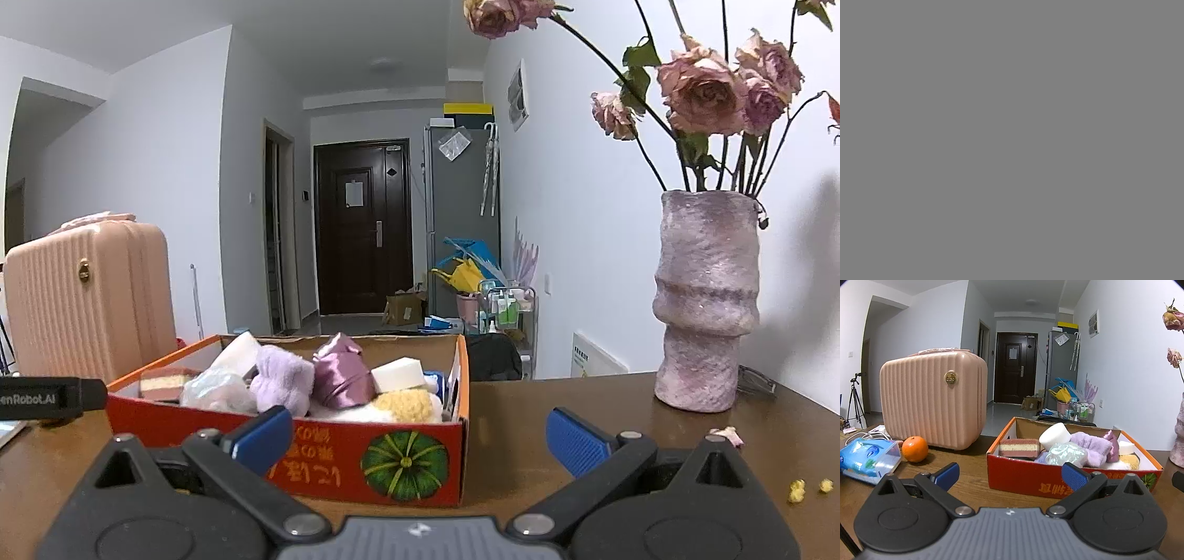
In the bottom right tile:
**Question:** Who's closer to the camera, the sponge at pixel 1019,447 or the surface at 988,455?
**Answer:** The surface at 988,455

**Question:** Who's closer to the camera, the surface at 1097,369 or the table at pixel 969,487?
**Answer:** The table at pixel 969,487

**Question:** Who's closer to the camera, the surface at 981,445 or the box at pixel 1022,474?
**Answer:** The box at pixel 1022,474

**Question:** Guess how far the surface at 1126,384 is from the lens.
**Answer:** ~103.6 centimeters

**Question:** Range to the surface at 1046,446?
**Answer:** ~30.7 centimeters

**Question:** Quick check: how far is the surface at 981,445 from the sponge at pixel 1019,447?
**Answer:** ~17.2 centimeters

